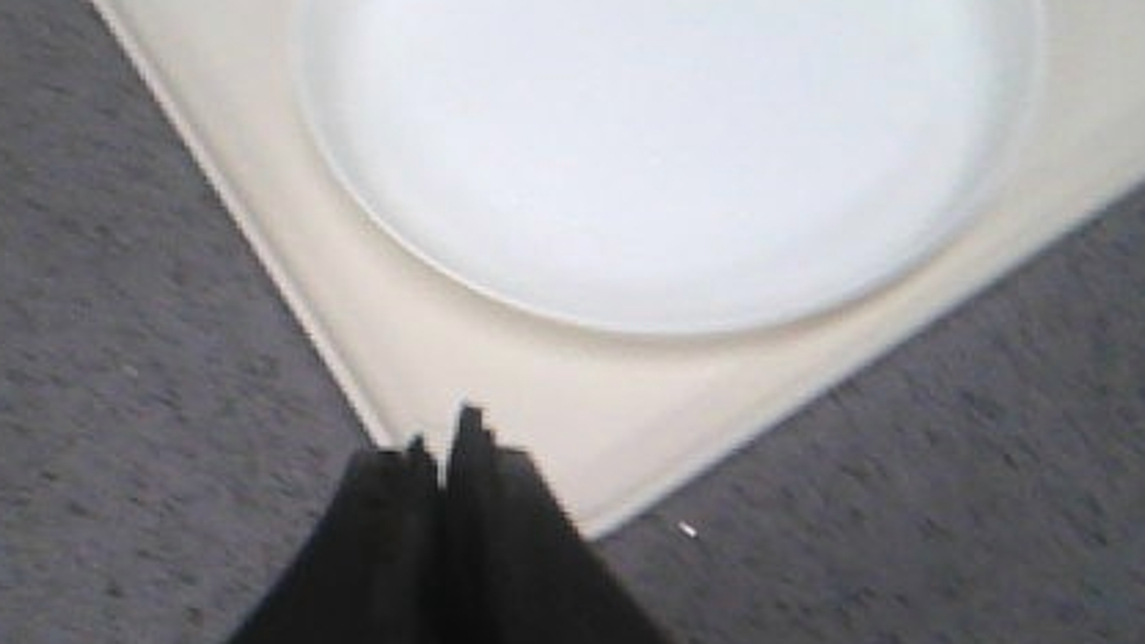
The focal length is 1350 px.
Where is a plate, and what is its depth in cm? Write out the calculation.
Pixel: (670, 37)
Edges: (293, 38), (1041, 38)
Size in the image = 1041 - 293 = 748 px
Physical size ≈ 18.6 cm
Depth = focal length * physical size / size in the image = 1350 * 18.6 / 748 = 33.6 cm
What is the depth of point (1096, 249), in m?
0.314
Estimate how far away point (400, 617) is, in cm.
8.9
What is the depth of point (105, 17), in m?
0.374
